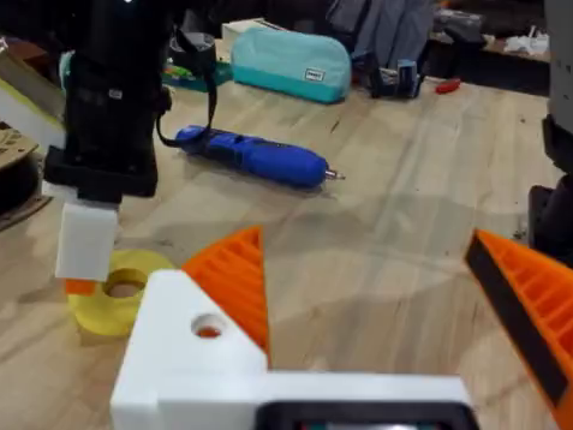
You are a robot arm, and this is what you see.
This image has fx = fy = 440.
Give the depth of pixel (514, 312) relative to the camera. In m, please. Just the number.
0.19
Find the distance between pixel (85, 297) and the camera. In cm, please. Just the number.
35
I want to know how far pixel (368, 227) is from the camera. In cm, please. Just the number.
48
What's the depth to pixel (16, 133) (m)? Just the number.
0.46
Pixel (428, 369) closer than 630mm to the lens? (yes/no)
yes
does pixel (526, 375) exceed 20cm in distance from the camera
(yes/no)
yes
